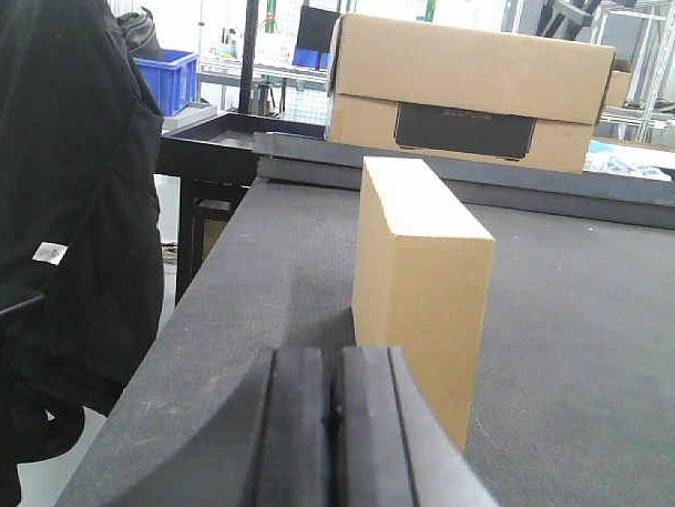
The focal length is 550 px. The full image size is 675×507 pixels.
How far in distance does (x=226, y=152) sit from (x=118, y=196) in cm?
54.4

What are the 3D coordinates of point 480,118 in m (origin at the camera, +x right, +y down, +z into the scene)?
(0.253, -0.240, 0.971)

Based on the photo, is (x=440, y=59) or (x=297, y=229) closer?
(x=297, y=229)

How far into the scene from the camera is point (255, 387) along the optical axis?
9.6 cm

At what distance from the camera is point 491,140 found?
98.7 cm

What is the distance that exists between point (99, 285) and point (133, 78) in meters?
0.34

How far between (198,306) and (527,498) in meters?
0.31

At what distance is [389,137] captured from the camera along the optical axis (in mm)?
974

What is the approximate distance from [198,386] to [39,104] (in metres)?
0.58

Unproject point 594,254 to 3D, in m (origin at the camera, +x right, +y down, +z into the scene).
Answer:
(0.372, 0.001, 0.810)

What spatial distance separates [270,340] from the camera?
464mm

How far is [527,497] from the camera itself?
0.34 metres

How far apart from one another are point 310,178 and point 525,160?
39.4cm

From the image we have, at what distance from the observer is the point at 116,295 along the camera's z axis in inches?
33.53

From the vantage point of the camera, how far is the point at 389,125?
96.6 centimetres

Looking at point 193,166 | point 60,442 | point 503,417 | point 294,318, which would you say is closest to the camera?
point 503,417

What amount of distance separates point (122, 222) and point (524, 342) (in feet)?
2.01

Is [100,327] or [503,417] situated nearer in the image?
[503,417]

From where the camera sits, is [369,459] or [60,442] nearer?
[369,459]

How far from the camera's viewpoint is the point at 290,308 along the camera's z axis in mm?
523

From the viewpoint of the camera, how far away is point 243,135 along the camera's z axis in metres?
1.76

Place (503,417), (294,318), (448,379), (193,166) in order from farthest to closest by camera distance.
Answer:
(193,166)
(294,318)
(503,417)
(448,379)

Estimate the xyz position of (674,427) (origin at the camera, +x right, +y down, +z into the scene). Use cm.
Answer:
(25.0, 12.9, 42.3)
